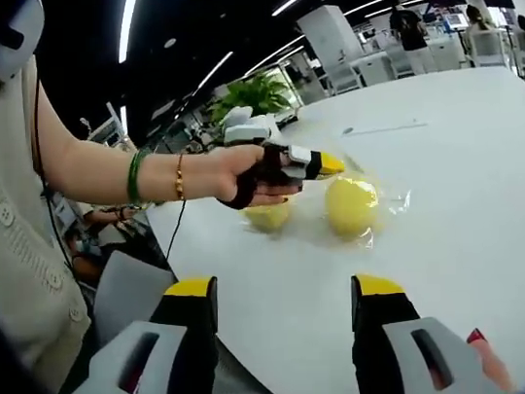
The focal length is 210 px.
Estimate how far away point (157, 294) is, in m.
0.328
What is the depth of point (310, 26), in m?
4.132
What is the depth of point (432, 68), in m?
1.829
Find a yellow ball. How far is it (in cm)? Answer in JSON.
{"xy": [352, 198], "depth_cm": 26.2}
